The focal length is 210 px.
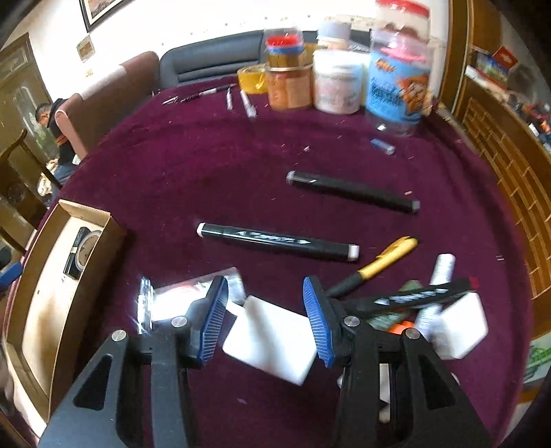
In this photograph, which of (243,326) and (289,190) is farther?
(289,190)

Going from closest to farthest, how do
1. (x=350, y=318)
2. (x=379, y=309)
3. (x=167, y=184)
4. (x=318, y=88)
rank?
(x=350, y=318) < (x=379, y=309) < (x=167, y=184) < (x=318, y=88)

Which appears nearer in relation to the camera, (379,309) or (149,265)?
(379,309)

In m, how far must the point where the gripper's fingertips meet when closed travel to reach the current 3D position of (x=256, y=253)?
0.057

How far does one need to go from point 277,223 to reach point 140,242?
0.151 meters

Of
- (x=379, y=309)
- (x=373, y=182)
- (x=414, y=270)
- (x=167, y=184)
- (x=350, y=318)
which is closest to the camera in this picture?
(x=350, y=318)

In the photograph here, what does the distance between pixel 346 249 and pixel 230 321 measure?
0.109 meters

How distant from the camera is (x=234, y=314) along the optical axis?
0.155 meters

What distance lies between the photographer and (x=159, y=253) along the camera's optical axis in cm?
19.6

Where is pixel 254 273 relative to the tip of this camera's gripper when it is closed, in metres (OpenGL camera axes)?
(-0.010, -0.002, -0.045)

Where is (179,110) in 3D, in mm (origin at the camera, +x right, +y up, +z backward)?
(-190, 257, -395)

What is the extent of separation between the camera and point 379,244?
0.173 meters

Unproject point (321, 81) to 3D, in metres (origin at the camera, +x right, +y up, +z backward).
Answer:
(0.090, 0.231, -0.274)

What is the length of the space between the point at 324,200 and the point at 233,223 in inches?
3.68

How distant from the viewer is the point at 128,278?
18.2 cm

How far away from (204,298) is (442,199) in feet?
0.881

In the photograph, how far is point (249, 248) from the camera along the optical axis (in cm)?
18.7

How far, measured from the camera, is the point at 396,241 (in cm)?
17.1

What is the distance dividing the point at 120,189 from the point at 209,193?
0.165m

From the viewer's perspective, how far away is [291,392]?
11.6 cm

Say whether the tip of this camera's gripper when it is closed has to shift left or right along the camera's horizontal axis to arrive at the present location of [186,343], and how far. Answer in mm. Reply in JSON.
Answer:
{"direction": "left", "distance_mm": 30}

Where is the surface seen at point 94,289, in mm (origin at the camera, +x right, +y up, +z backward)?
(-185, -69, -168)

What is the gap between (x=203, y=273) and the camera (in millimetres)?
179

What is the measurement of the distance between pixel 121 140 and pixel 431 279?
22.78 inches

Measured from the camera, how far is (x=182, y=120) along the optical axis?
1.175 ft

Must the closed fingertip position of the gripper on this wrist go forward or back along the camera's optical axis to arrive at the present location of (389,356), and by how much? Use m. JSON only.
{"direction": "back", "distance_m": 0.070}
